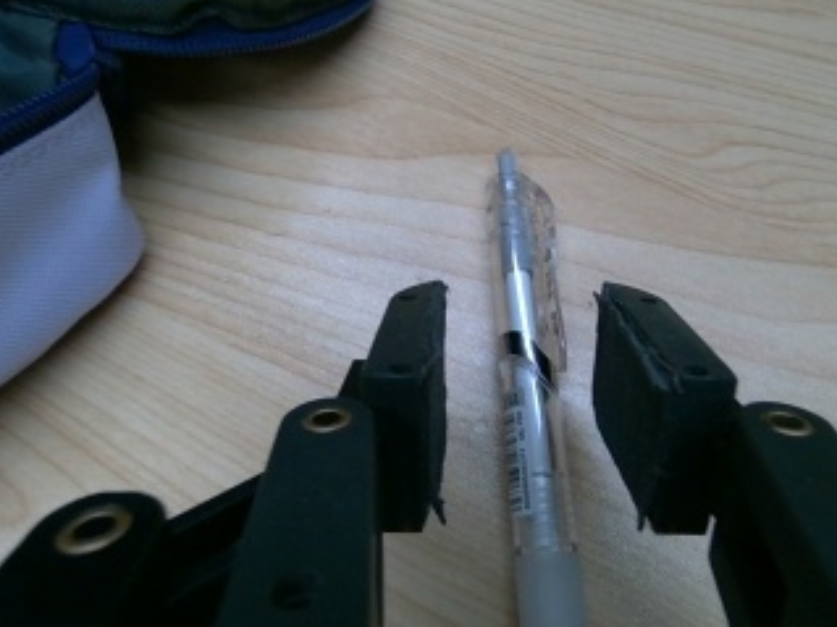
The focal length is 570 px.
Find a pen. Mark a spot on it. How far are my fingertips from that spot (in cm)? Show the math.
Where the fingertips would meet: at (519, 345), depth ~ 11.2 cm
Pen: at (523, 229), depth ~ 13.3 cm
Forward = object depth - fingertip depth = 13.3 - 11.2 = 2.1 cm
Right of the fingertips ~ 0.3 cm
Down from the fingertips ~ -2.6 cm
Straight-line distance = sqrt(forward**2 + right**2 + down**2) = sqrt(2.1**2 + 0.3**2 + (-2.6)**2) = 3.4 cm
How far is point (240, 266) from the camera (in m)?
0.14
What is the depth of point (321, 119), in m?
0.16
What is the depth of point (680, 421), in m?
0.07
